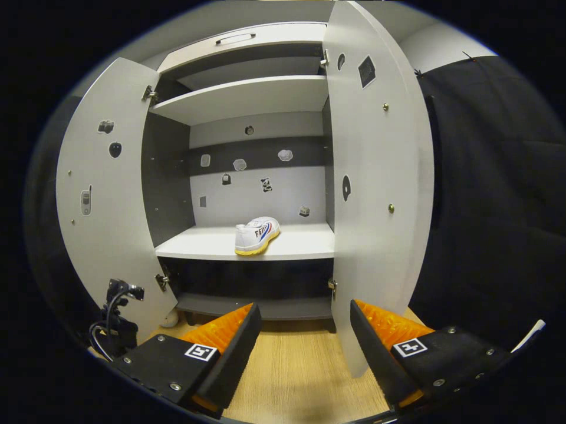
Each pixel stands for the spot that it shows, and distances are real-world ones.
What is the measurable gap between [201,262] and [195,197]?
294 millimetres

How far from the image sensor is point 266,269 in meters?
0.673

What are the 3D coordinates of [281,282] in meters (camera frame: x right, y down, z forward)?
(-0.009, 0.264, 0.579)

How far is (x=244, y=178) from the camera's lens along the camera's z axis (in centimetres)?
64.9

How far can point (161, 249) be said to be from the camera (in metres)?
0.435

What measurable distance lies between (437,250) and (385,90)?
0.966 metres

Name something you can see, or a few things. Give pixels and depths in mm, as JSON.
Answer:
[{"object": "shelf", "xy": [300, 244], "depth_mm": 440}]

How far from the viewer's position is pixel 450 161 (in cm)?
58.3

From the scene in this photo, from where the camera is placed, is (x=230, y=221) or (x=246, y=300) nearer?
(x=246, y=300)

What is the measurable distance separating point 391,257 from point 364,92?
20.0 cm

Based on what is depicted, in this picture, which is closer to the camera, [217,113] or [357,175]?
[357,175]

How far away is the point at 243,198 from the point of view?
66.6cm

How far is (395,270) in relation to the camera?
0.443 ft

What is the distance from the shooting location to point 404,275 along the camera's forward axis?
12.0 cm

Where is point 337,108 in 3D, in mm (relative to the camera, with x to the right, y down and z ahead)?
(90, -209, 271)

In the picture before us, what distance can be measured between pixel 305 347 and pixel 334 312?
0.599ft

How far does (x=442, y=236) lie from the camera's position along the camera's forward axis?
0.664 m
